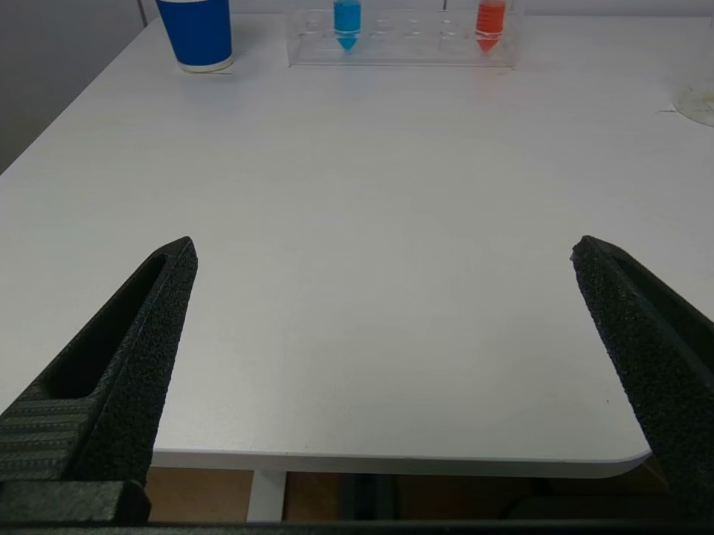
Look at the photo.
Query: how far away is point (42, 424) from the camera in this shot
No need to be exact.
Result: about 7 cm
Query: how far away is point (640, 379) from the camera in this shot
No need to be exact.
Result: about 9 cm
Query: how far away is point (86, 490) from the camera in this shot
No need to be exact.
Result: about 6 cm
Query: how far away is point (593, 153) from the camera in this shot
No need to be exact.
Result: about 39 cm
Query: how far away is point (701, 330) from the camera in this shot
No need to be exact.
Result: about 9 cm
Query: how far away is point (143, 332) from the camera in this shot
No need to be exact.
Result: about 9 cm
